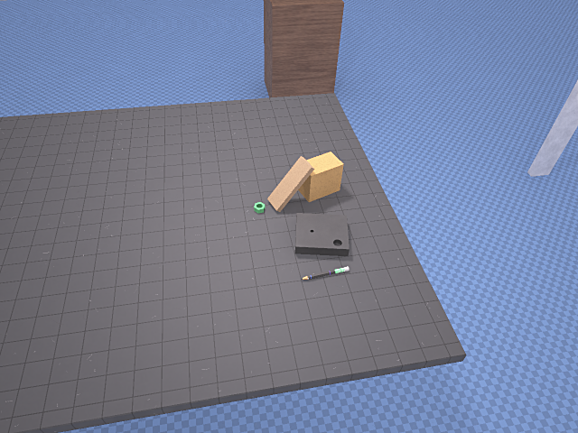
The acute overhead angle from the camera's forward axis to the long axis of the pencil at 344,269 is 72°.
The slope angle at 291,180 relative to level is 47°.
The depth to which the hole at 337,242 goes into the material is 0.012 metres.
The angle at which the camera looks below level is 46°.
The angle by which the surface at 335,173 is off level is 90°.
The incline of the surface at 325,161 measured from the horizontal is 0°.
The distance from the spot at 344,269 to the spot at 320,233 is 0.109 metres.
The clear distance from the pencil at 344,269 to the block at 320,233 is 0.036 metres.
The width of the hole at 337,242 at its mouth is 0.021 metres.
